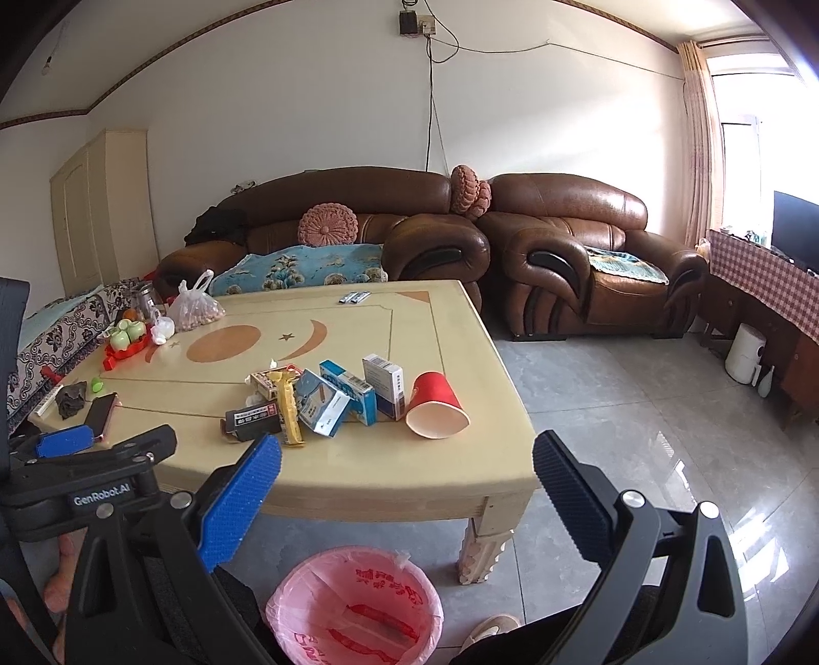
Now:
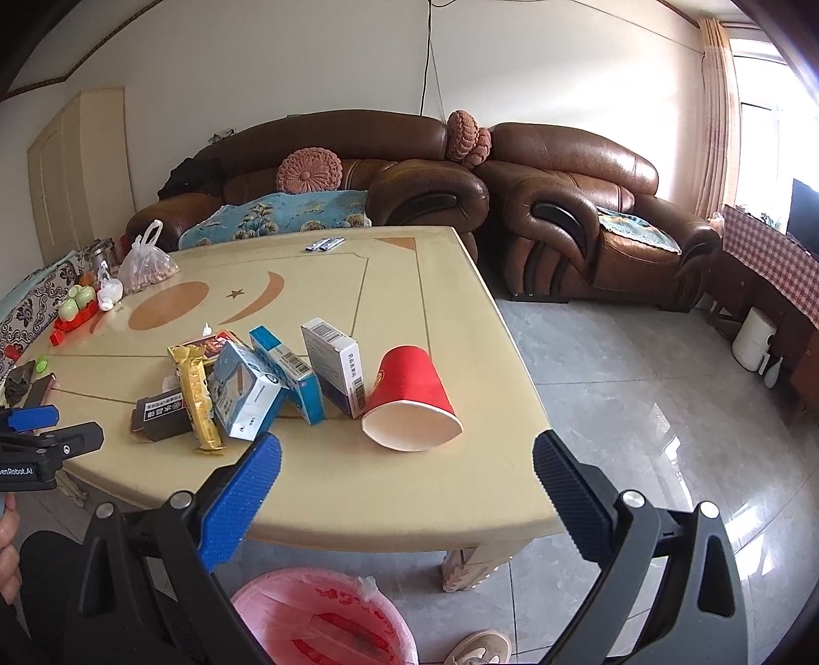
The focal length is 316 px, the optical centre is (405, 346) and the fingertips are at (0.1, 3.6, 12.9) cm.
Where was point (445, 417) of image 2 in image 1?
[459, 413]
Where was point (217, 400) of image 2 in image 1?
[301, 409]
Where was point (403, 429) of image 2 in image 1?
[432, 423]
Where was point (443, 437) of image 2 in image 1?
[457, 428]
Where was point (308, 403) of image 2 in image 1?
[368, 409]
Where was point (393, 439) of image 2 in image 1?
[426, 430]
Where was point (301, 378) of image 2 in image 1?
[365, 392]
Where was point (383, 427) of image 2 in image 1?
[420, 422]
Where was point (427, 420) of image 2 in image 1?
[447, 417]
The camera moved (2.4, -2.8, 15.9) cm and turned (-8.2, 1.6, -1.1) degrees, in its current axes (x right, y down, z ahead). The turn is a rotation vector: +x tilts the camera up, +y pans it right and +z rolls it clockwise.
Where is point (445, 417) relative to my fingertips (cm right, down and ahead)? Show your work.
Same point in image 1: (459, 413)
Lens distortion: small
With the camera's turn undone = (459, 413) rotated by (8.2, -1.6, 1.1) degrees = (448, 368)
Shift in y = 368 − 417 = -49 px
Pixels from centre = 368 − 346 = 22 px
Depth = (focal length × move down − pixels from centre × move ahead) / shift = (316 × (-2.8) − 22 × 15.9) / (-49) = (-884.8 − 349.8) / (-49) = -1234.6 / (-49) = 25.2 cm
Right of the camera ≈ 3.3 cm
Down from the camera ≈ 5.9 cm
From the fingertips = (right, down, depth) − fingertips = (3.3, 5.9, 25.2) − (0.1, 3.6, 12.9) = (3.2, 2.3, 12.3) cm
Between the fingers? no
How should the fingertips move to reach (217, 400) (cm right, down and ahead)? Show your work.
Same point in image 1: (301, 409)
Lens distortion: too large to triangulate
Depth ≈ 26.4 cm
Right of the camera ≈ -18.3 cm
Down from the camera ≈ 5.3 cm
From the fingertips = (right, down, depth) − fingertips = (-18.3, 5.3, 26.4) − (0.1, 3.6, 12.9) = (-18.4, 1.7, 13.5) cm
Between the fingers? no
